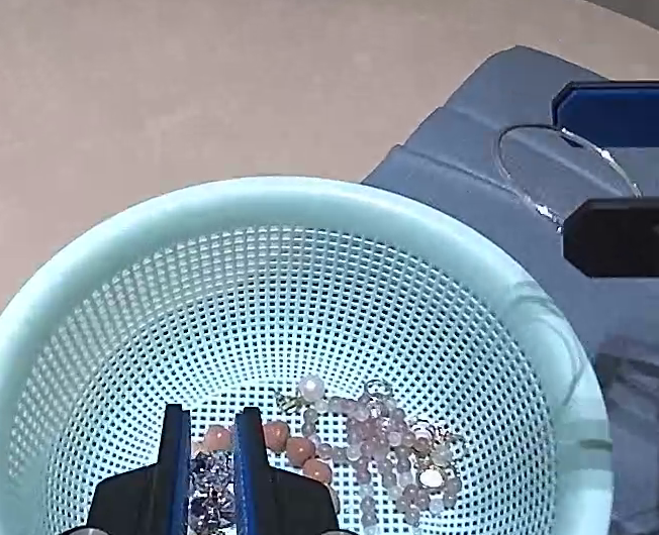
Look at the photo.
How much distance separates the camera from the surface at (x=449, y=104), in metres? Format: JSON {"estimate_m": 0.410}
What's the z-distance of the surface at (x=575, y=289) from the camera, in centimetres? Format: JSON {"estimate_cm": 31.5}
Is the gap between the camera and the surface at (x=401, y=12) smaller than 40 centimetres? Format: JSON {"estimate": false}
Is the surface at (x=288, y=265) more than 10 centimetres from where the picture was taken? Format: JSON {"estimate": true}
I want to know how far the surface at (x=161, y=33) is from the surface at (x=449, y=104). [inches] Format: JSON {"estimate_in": 9.6}
